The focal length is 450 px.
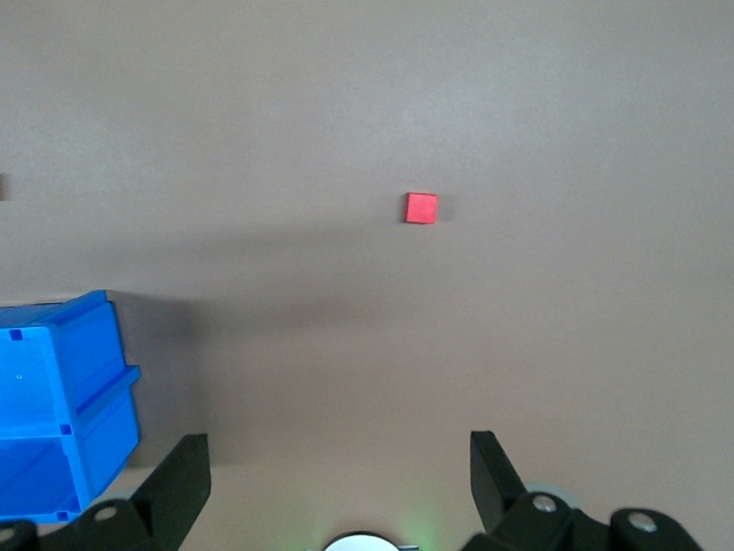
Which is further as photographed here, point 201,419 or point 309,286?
point 201,419

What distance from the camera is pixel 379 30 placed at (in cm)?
53.1

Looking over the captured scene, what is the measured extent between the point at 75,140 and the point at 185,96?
0.516 ft

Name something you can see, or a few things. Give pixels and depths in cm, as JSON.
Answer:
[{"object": "red cube", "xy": [420, 208], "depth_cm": 54.9}]

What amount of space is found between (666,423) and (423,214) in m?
0.486

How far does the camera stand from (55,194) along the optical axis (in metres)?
0.583

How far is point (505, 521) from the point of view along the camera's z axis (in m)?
0.101

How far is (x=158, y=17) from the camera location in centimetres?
53.1

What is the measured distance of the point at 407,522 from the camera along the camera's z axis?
0.701 meters

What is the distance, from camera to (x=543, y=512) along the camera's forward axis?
100 mm

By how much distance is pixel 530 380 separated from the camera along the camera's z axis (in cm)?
63.8

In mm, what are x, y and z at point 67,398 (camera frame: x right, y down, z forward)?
(-334, 134, 485)

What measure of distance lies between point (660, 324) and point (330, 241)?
1.547 feet

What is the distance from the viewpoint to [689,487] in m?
0.677

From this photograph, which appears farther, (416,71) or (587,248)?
(587,248)

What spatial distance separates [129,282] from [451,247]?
445 millimetres

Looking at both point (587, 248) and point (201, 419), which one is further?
point (201, 419)

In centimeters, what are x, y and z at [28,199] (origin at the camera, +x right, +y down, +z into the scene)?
(-45.5, -10.4, 58.5)
